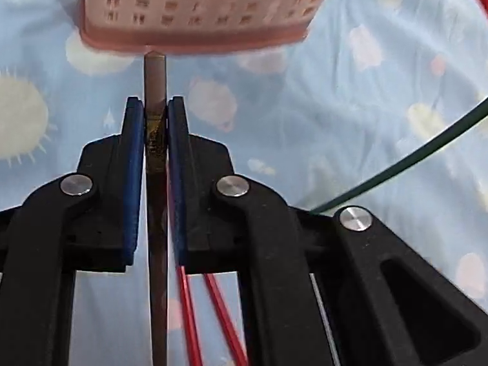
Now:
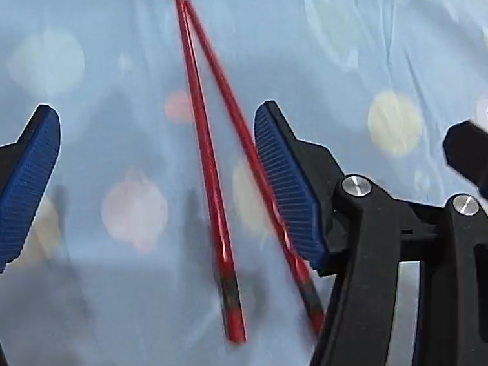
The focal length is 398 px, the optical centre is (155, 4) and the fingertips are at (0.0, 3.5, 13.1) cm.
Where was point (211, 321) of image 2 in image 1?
out of view
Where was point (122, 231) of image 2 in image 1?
out of view
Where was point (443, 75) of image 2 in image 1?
[432, 240]
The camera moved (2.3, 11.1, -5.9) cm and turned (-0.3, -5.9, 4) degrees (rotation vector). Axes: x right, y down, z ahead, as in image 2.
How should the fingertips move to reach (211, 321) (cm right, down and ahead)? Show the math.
Match in image 1: out of view, so can't triangulate
Estimated depth ≈ 14.9 cm
Right of the camera ≈ 2.8 cm
Down from the camera ≈ 15.7 cm
From the fingertips = (right, down, depth) - fingertips = (2.8, 15.7, 14.9) - (0.0, 3.5, 13.1) = (2.8, 12.2, 1.8) cm
If I closed now, would that point be between the fingertips? no
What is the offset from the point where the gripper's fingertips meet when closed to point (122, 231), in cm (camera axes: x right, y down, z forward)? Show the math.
Match in image 1: out of view, so can't triangulate
Estimated depth ≈ 18.1 cm
Right of the camera ≈ -1.7 cm
Down from the camera ≈ 11.7 cm
From the fingertips = (right, down, depth) - fingertips = (-1.7, 11.7, 18.1) - (0.0, 3.5, 13.1) = (-1.7, 8.2, 5.0) cm
If I closed now, would that point be between the fingertips? no
